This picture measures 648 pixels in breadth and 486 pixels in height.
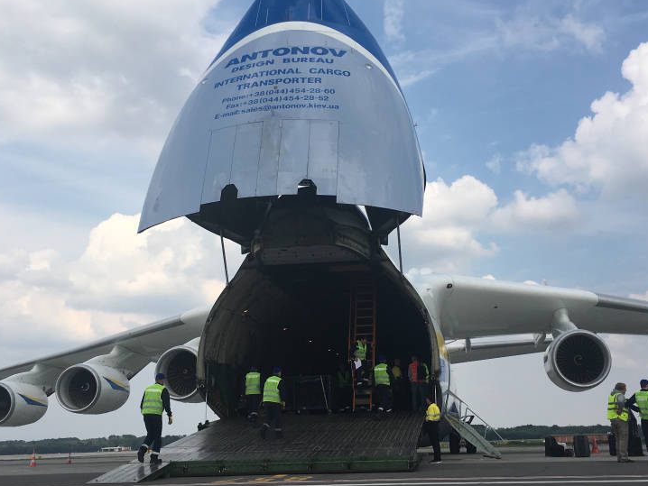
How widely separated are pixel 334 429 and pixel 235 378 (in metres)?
3.15

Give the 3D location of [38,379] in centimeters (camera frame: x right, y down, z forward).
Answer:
(-597, 285, 1586)

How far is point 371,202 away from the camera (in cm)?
1020

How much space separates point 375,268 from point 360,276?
5.84ft

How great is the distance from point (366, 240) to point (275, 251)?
60.4 inches

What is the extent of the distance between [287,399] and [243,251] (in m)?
5.14

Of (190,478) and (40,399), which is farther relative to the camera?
(40,399)

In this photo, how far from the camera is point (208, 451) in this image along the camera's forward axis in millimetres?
10396

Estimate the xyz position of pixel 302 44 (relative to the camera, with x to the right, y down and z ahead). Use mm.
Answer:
(-319, -2985, 11292)

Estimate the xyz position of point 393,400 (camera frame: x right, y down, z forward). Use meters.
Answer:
(1.46, 3.30, 15.74)

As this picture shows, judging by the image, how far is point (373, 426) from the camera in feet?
37.6

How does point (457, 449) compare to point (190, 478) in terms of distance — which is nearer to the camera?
point (190, 478)

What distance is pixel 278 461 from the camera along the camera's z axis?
9583 millimetres

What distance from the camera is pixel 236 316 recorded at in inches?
532

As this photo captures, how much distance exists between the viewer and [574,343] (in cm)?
1386

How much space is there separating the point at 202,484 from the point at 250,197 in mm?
3795

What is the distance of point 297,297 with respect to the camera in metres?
15.9

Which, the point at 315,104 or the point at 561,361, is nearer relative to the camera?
the point at 315,104

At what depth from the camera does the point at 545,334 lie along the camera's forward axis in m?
16.7

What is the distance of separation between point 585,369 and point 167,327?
827 cm

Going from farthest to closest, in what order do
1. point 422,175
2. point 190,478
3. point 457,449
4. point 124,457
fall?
1. point 124,457
2. point 457,449
3. point 422,175
4. point 190,478

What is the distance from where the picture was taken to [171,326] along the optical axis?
1561cm

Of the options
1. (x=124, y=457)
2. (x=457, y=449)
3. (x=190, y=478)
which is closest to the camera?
(x=190, y=478)
